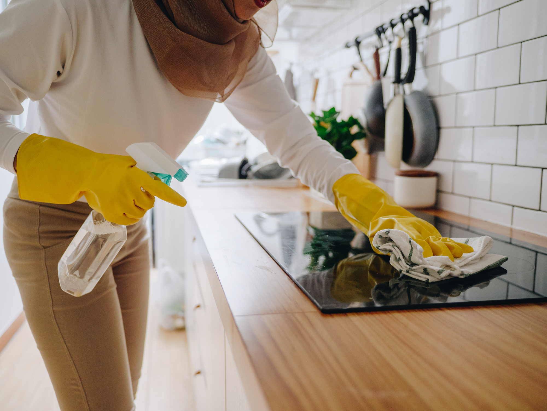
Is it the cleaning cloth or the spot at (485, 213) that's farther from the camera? the spot at (485, 213)
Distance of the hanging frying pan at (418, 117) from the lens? approx. 153.2 centimetres
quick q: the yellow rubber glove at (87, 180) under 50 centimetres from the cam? nope
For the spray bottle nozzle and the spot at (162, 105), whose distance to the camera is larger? the spot at (162, 105)
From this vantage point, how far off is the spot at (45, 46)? approx. 88.8 centimetres
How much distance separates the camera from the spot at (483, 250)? approx. 94.4 centimetres
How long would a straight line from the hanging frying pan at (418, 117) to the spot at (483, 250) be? approx. 66.3 centimetres
